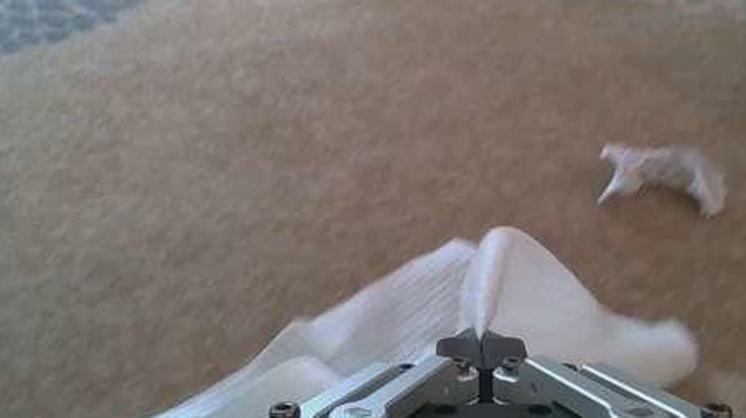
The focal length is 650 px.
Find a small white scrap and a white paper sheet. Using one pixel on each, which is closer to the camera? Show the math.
Small white scrap: pixel (667, 173), depth ≈ 36.6 cm
White paper sheet: pixel (422, 326), depth ≈ 27.5 cm
Depths: 27.5 < 36.6
Closer: white paper sheet
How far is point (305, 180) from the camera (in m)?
0.365
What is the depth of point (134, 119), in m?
0.410
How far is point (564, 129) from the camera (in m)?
0.417
